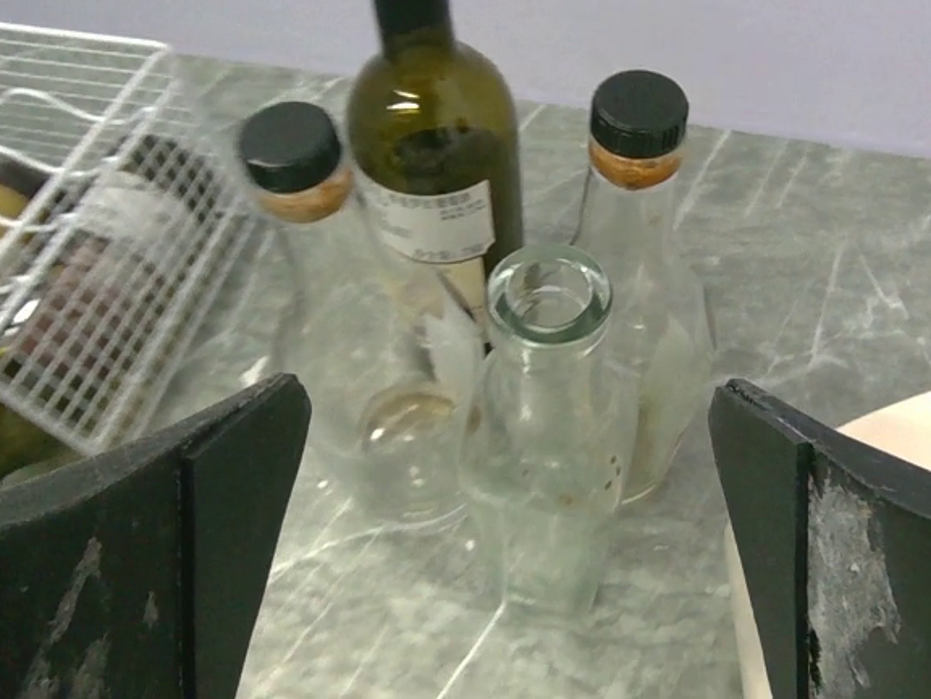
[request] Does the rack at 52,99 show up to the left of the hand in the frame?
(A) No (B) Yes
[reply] B
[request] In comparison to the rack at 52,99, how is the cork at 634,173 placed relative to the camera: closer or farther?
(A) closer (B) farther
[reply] A
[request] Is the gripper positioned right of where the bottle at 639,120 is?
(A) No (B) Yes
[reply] A
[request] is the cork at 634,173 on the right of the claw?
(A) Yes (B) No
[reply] A
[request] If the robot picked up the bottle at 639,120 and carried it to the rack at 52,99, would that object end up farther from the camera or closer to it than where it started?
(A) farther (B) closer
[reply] A
